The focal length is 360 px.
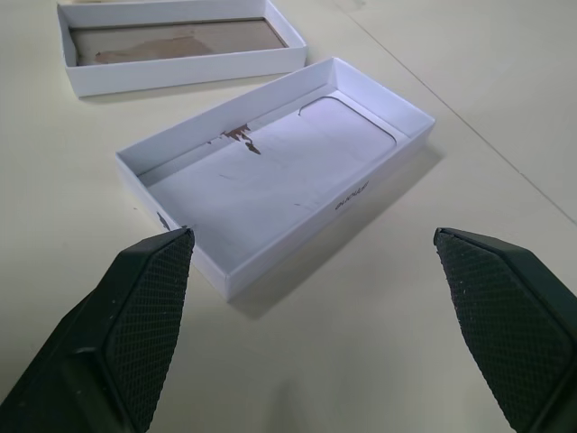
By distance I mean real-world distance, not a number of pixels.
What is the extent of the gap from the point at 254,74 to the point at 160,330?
0.25 meters

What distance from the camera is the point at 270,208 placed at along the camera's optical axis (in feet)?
0.67

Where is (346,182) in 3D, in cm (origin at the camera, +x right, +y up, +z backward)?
(4.0, 2.1, -22.7)

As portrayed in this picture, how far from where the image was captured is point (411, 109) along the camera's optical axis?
0.26 m

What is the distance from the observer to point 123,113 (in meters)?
0.24

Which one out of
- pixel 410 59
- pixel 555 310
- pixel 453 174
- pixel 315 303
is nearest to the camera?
pixel 555 310

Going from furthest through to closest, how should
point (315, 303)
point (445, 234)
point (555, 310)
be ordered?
point (315, 303) > point (445, 234) > point (555, 310)

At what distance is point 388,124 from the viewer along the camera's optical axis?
0.27 metres

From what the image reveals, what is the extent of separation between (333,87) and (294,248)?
16.1 cm

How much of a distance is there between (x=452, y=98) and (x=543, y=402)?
11.67 inches

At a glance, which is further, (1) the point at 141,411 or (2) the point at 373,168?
(2) the point at 373,168

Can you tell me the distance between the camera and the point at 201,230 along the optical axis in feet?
0.62

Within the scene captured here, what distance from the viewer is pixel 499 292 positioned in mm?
73

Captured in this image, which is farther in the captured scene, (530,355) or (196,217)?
(196,217)

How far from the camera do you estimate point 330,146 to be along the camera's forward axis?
246 mm

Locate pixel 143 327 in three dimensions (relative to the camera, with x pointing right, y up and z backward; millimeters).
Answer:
(-27, -21, -67)

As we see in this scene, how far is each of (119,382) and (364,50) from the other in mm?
351

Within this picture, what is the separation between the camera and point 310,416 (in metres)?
0.14

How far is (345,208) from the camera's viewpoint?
21.2 centimetres

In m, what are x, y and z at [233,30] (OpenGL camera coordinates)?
(-0.047, 0.172, -0.327)

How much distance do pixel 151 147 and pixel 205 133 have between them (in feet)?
0.12

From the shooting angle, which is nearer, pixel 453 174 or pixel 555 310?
pixel 555 310

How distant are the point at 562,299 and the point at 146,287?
0.252 feet
